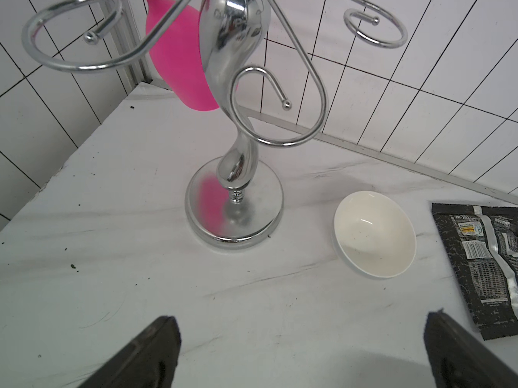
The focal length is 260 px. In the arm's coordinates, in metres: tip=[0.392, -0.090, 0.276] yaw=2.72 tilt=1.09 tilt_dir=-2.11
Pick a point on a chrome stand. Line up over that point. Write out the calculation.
Chrome stand: pixel (232, 202)
Going straight down, the gripper lands at: (248, 355)
Gap right in the picture ≈ -0.042 m
Gap up in the picture ≈ 0.181 m
Picture right, in the arm's axes = (cos(yaw), sin(yaw)) = (cos(2.72), sin(2.72)) = (-0.912, 0.409)
Picture up, in the arm's axes = (-sin(yaw), cos(yaw)) = (-0.409, -0.912)
Move = gap right × picture right + gap up × picture up = -0.042 × (-0.912, 0.409) + 0.181 × (-0.409, -0.912) = (-0.036, -0.182) m
Goal = tip + move = (0.392, -0.090) + (-0.036, -0.182) = (0.356, -0.272) m
Distance to move = √((-0.036)² + (-0.182)²) = 0.186 m
Lined up already (within 0.02 m)? 0.186 ≥ 0.02, so no
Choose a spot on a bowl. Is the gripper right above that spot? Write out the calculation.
Bowl: pixel (374, 234)
Going straight down, the gripper lands at: (248, 355)
Gap right in the picture ≈ 0.177 m
Gap up in the picture ≈ 0.148 m
Picture right, in the arm's axes = (cos(yaw), sin(yaw)) = (cos(2.72), sin(2.72)) = (-0.912, 0.409)
Picture up, in the arm's axes = (-sin(yaw), cos(yaw)) = (-0.409, -0.912)
Move = gap right × picture right + gap up × picture up = 0.177 × (-0.912, 0.409) + 0.148 × (-0.409, -0.912) = (-0.222, -0.063) m
Goal = tip + move = (0.392, -0.090) + (-0.222, -0.063) = (0.170, -0.153) m
Distance to move = √((-0.222)² + (-0.063)²) = 0.231 m
Lined up (within 0.02 m)? 0.231 ≥ 0.02, so no
